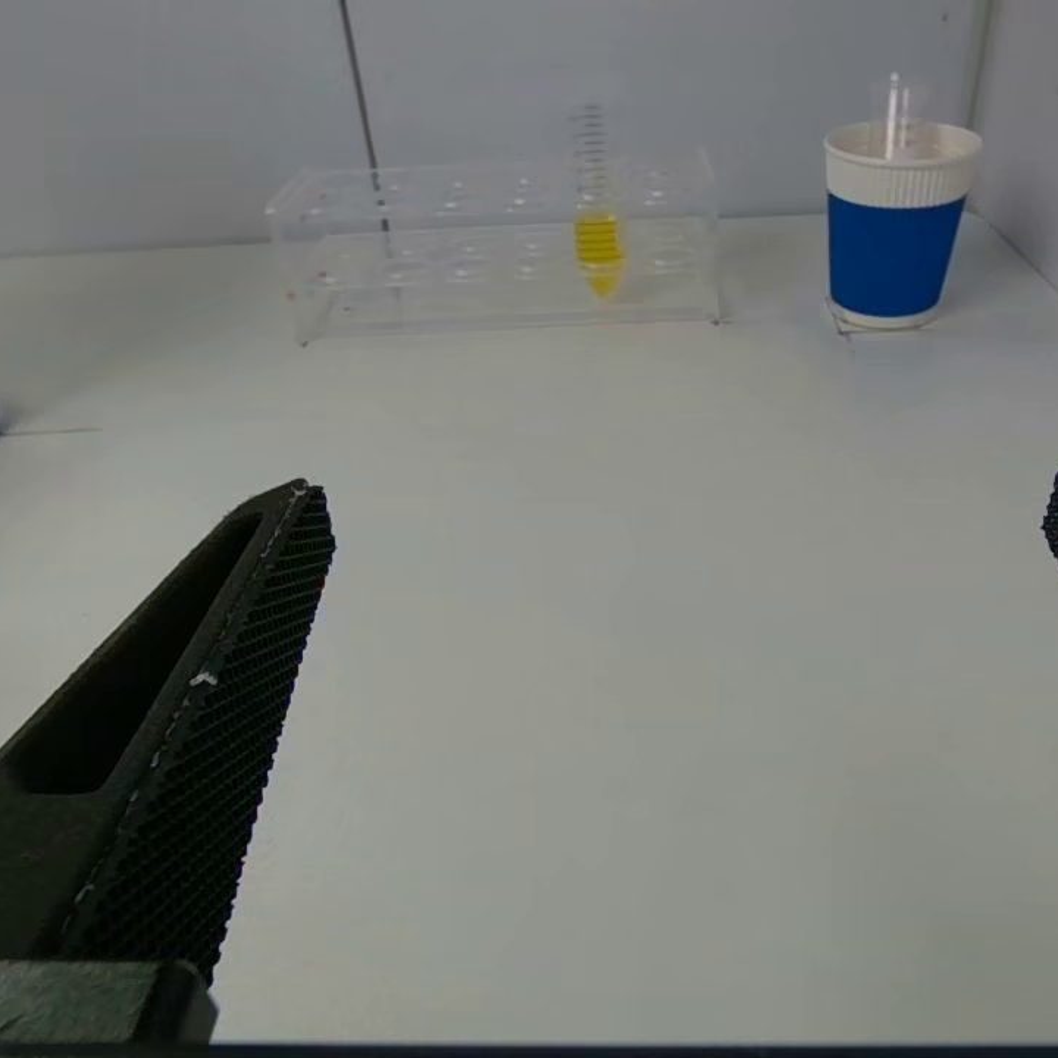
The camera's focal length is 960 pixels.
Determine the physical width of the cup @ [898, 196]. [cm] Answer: 6.3 cm
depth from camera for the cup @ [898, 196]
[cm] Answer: 46.0 cm
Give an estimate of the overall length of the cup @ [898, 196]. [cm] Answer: 10.0 cm
